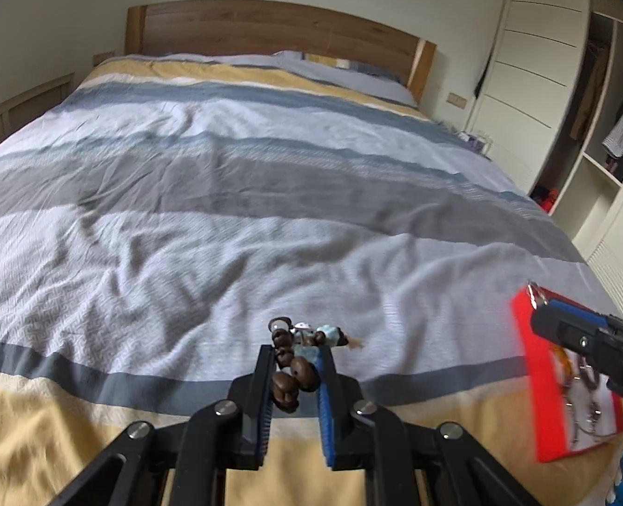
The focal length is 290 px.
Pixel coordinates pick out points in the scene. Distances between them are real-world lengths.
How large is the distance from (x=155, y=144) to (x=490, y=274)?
1.782ft

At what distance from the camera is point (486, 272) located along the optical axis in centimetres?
32.3

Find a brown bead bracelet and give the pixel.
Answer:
[295, 375]

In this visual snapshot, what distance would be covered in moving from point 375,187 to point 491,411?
0.34 meters

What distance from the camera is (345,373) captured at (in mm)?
186

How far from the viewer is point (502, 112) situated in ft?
4.66

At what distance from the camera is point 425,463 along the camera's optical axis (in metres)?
0.06

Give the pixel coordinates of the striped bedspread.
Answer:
(207, 226)

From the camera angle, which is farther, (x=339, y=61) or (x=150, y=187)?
(x=339, y=61)

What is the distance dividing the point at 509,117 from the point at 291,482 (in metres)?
2.07

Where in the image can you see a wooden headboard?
(272, 26)

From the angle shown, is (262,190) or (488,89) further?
(488,89)

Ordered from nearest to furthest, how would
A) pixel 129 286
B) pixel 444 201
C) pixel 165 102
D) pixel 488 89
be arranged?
pixel 129 286
pixel 444 201
pixel 165 102
pixel 488 89

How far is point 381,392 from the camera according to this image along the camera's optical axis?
0.585 feet

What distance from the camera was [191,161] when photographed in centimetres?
36.9

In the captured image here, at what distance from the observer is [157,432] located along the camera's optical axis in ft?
0.19

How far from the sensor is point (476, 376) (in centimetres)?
20.4

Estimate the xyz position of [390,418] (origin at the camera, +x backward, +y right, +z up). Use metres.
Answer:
(-0.066, 0.022, -0.044)

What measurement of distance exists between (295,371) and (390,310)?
6.49 inches

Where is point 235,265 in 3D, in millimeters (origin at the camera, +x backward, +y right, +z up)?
(-238, -65, -10)
